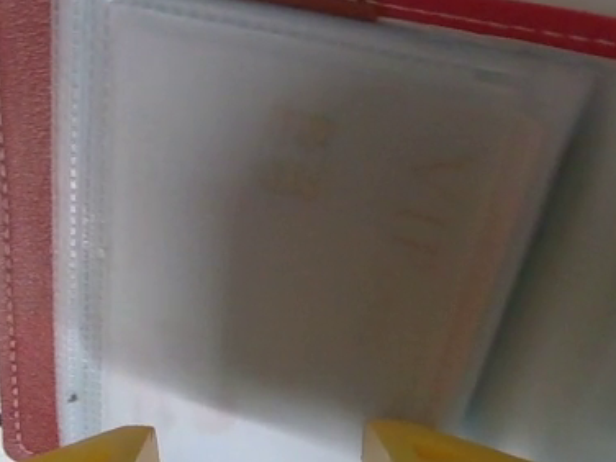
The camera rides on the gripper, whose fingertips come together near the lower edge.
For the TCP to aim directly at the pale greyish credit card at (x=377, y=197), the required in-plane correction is 0.6 inches to the right and 1.5 inches up.
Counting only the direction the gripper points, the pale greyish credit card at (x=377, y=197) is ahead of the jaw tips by 0.2 inches.
